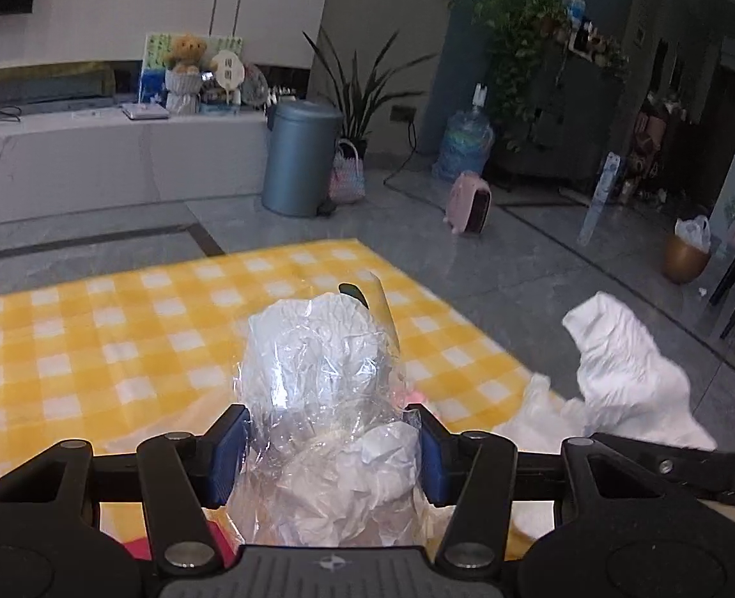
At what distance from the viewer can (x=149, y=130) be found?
4.659 feet

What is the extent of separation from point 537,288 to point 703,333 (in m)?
0.957

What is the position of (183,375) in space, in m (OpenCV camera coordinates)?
(-0.152, 0.063, 0.371)

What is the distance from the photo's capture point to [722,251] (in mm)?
3479

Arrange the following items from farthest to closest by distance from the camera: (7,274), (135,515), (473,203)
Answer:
(473,203) → (7,274) → (135,515)

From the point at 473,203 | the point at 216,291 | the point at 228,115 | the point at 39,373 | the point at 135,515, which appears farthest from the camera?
the point at 473,203

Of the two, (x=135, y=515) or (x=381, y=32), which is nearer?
(x=135, y=515)

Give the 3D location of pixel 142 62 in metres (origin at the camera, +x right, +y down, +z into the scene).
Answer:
(-0.822, -0.886, 1.479)

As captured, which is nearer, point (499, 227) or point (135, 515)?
point (135, 515)

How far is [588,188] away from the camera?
355.3cm

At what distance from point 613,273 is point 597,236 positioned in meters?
0.516

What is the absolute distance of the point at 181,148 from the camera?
1.533m

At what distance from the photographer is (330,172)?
1742mm

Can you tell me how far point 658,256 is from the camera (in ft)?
8.613

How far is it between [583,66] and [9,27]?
10.218 feet

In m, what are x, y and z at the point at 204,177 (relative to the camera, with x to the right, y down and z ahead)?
(-0.593, -0.449, 1.647)

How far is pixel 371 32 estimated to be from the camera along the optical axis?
200.9cm

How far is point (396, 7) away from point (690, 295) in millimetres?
2149

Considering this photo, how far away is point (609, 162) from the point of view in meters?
3.342

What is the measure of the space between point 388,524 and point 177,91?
1758 mm

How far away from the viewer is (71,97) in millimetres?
1390

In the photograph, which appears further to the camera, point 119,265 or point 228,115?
point 228,115

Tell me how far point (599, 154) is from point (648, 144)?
1720 millimetres
